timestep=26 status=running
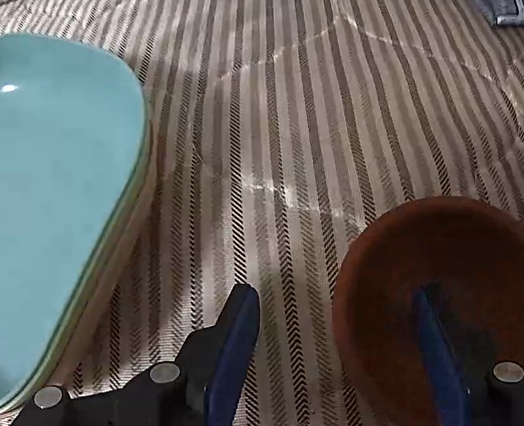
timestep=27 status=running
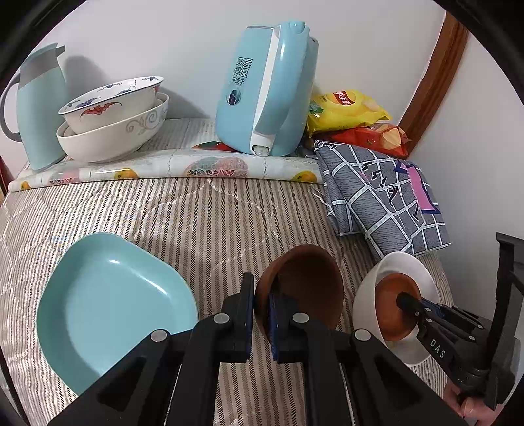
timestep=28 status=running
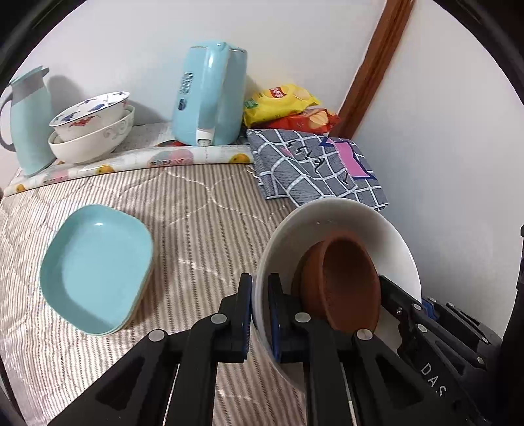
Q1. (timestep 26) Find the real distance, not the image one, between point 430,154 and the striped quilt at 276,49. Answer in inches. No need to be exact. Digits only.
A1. 4

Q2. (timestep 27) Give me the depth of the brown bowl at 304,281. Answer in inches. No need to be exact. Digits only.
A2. 5

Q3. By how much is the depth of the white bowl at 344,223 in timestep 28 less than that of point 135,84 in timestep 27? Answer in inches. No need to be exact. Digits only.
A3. 5

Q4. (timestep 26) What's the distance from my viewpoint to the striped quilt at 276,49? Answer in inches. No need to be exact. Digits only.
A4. 7

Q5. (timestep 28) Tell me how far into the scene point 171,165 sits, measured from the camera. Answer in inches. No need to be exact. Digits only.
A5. 12

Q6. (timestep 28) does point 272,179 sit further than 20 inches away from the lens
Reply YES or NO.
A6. NO

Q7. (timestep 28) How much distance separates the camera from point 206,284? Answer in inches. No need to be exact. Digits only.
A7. 9

